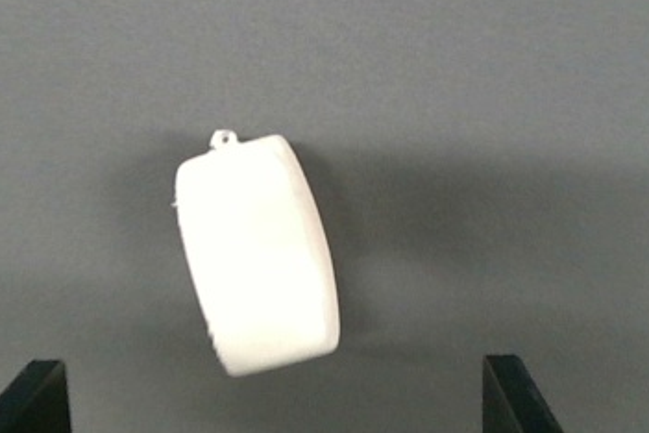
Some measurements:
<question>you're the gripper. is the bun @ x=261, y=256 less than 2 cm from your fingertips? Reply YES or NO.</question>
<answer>NO</answer>
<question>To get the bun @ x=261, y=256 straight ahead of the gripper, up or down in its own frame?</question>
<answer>up</answer>
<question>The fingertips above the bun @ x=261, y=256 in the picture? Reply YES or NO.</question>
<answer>NO</answer>
